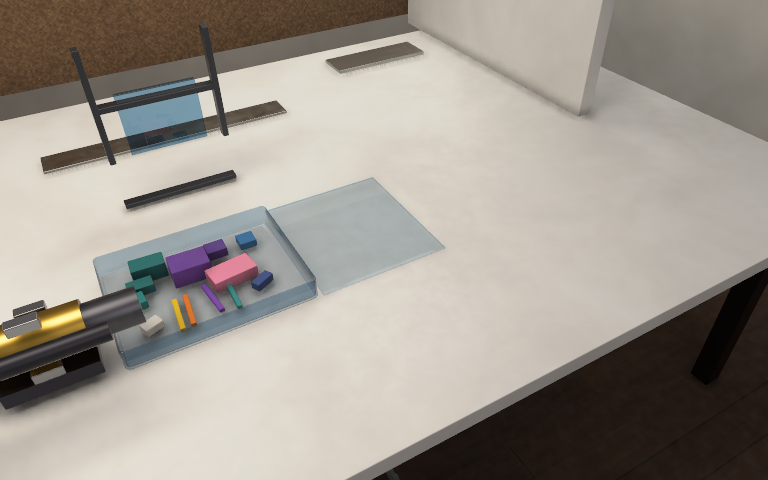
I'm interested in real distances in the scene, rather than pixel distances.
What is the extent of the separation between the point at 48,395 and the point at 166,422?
0.229m

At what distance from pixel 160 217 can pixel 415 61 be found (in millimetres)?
1153

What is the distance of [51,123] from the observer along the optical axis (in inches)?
72.02

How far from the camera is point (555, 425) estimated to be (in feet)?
5.968

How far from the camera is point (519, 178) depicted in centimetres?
154.9

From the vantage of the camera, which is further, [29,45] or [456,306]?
[29,45]

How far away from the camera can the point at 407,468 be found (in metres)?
1.715

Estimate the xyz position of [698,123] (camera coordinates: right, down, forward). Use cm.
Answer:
(93.7, -34.7, 177.1)

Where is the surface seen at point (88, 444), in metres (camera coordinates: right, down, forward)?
(-0.474, 0.328, 0.954)

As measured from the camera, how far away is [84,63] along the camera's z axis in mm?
2060

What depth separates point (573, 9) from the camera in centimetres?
169.7

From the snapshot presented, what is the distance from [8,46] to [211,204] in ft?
3.448

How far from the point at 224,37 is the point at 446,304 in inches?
61.74

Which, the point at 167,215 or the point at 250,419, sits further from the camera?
the point at 167,215

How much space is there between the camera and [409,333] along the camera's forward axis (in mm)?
1131

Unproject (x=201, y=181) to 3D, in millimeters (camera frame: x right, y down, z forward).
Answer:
(-469, -150, 1528)

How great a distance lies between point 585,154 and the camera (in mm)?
1640

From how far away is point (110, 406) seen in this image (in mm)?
1011

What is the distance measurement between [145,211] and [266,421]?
28.22 inches

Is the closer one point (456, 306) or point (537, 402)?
point (456, 306)

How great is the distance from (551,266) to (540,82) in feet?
2.825

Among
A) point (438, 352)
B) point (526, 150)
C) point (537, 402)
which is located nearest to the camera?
point (438, 352)

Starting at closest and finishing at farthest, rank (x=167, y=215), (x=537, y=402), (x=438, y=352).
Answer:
(x=438, y=352) → (x=167, y=215) → (x=537, y=402)
